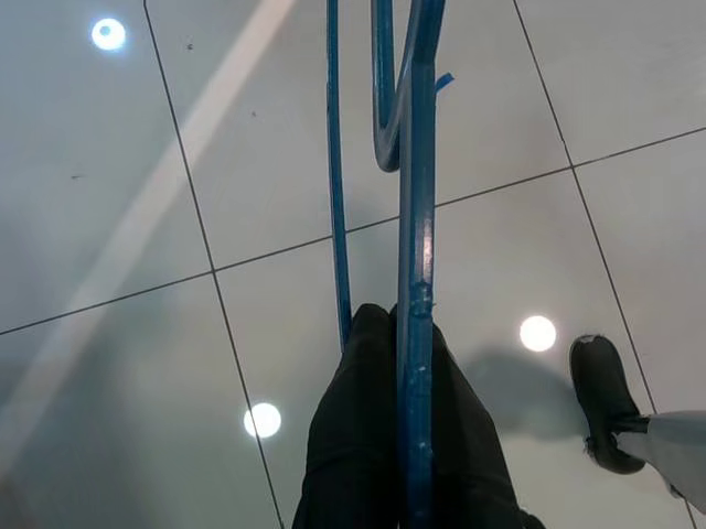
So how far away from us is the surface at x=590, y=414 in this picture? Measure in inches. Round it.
23 in.

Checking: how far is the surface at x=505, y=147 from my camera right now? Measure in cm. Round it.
63 cm.

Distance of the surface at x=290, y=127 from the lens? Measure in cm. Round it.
64 cm.

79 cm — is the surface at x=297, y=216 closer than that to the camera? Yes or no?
Yes.

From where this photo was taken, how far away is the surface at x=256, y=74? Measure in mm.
645 mm.

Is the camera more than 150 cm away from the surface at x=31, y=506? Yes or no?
No.

